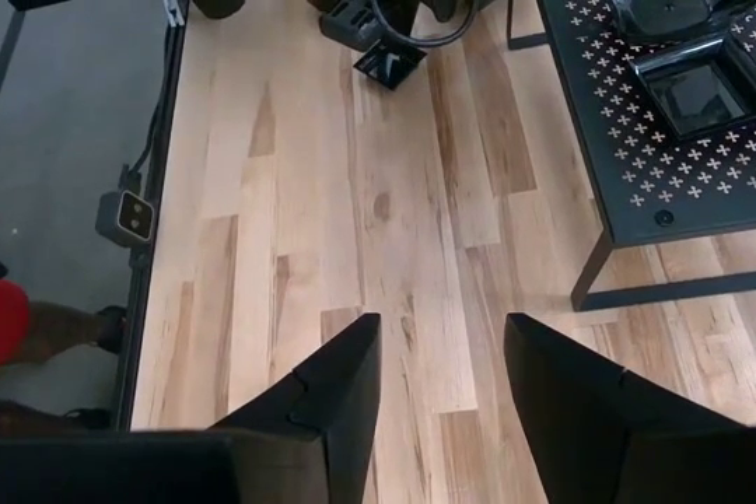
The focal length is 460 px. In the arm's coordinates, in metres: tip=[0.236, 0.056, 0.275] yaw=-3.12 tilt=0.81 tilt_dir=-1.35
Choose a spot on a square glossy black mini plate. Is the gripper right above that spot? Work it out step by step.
Square glossy black mini plate: at (713, 93)
Going straight down, the gripper lands at: (494, 422)
Gap right in the image ≈ 0.149 m
Gap up in the image ≈ 0.169 m
Image right, in the arm's axes = (cos(yaw), sin(yaw)) = (cos(-3.12), sin(-3.12)) = (-1.000, -0.022)
Image up, in the arm's axes = (-sin(yaw), cos(yaw)) = (0.022, -1.000)
Move = gap right × image right + gap up × image up = 0.149 × (-1.000, -0.022) + 0.169 × (0.022, -1.000) = (-0.145, -0.172) m
Goal = tip + move = (0.236, 0.056) + (-0.145, -0.172) = (0.091, -0.116) m
Length of the move = √((-0.145)² + (-0.172)²) = 0.225 m
Lined up (within 0.02 m)? 0.225 ≥ 0.02, so no
